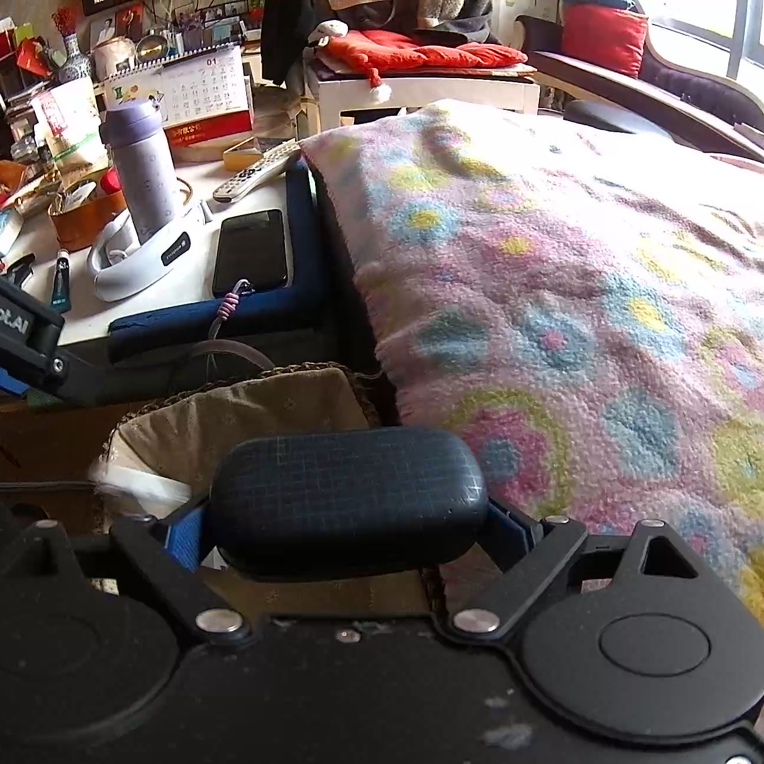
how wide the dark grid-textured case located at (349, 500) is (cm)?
4.0 centimetres
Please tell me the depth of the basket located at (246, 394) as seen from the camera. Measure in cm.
29.8 centimetres
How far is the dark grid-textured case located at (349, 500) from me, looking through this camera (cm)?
10.7 centimetres
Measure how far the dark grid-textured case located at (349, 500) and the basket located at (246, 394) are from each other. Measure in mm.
205 millimetres
